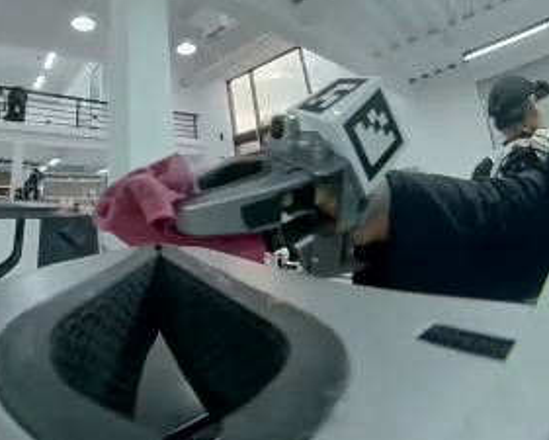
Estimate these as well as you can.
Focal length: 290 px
camera to the cloth seen at (145, 202) longer than camera to the point at (366, 26)? Return a boolean.
false
I'm wondering how far the cloth seen at (145, 202) is from the point at (389, 75). Answer in a sentence.
Taking depth into account, the point at (389, 75) and the cloth seen at (145, 202) are 4.88 m apart.
Which is further off, the point at (301, 204) or the point at (413, 61)? Answer in a sentence.
Of the point at (301, 204) and the point at (413, 61), the more distant from the viewpoint is the point at (413, 61).
Q: distance between the point at (413, 61) and the point at (366, 26)? Answer in a sentence.
The point at (413, 61) and the point at (366, 26) sit about 1.28 m from each other.
For this image, determine the depth of the point at (333, 26). Answer in a sentence.
The camera sees the point at (333, 26) at a depth of 2.72 m.
